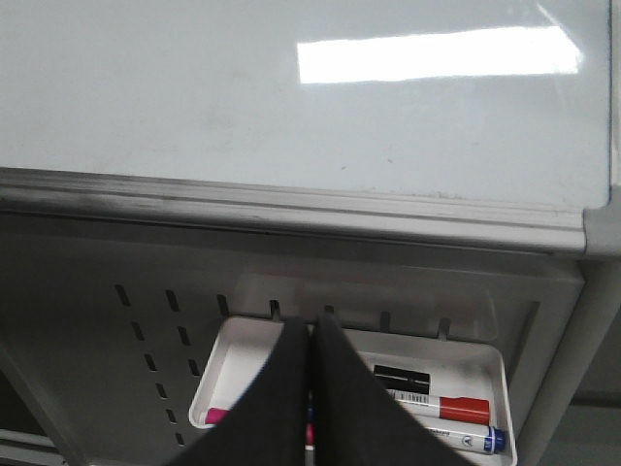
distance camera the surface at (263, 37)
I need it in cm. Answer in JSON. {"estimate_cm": 24.5}
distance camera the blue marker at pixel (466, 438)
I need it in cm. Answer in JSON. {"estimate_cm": 29.5}
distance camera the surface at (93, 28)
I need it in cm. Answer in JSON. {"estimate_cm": 25.8}
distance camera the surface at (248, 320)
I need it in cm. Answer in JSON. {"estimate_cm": 35.5}
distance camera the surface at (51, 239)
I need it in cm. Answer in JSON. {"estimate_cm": 32.5}
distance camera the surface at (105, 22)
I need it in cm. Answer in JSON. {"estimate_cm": 25.7}
